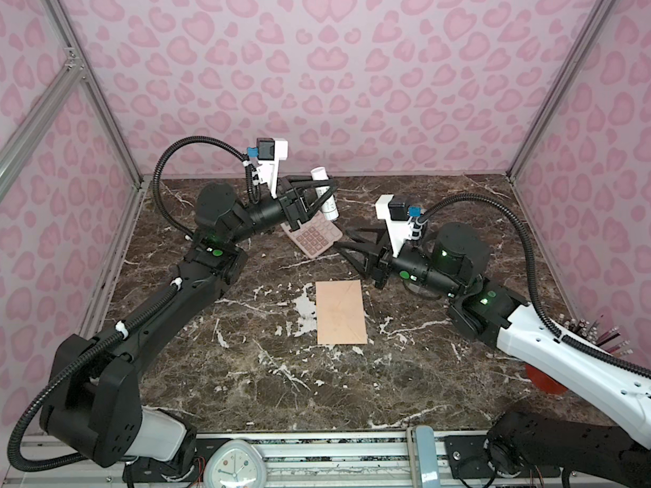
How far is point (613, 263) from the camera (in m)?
0.896
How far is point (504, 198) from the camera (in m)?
1.176
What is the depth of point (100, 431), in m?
0.418
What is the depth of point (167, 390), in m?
0.836
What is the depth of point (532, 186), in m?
1.201
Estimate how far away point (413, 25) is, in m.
0.925
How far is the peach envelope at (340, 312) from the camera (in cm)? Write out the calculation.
Edge pixels: (339, 281), (342, 344)
Actual size ≈ 15.2 cm
Size in the image = √((342 - 339)² + (344 - 281)²) = 63 px
Focal length ≈ 400 px
Distance from the camera = focal length · actual size / size in the image = 400 · 15.2 / 63 = 96.5 cm
